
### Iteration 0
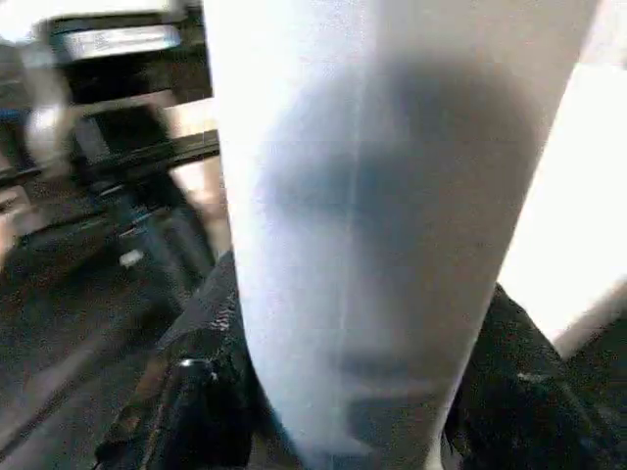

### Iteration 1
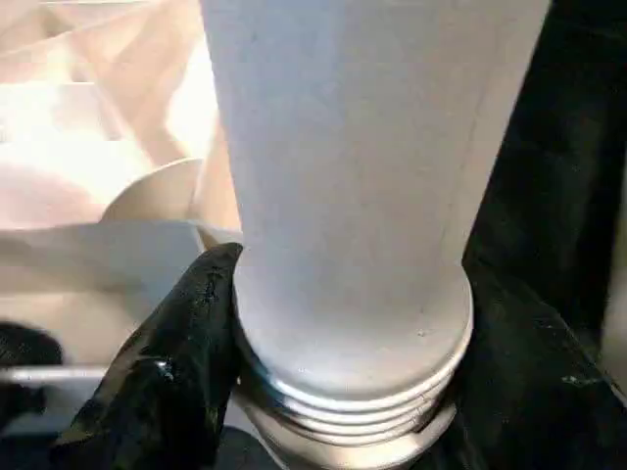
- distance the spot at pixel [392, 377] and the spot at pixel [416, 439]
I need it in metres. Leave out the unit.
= 0.017
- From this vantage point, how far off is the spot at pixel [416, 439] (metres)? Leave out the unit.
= 0.076
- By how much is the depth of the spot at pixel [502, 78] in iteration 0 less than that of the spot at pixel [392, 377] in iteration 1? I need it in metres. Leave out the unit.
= 0.032
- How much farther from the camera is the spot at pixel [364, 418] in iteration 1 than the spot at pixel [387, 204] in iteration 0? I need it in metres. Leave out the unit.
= 0.026
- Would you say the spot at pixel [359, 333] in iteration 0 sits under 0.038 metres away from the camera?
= no
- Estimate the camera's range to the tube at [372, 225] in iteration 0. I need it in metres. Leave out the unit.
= 0.046
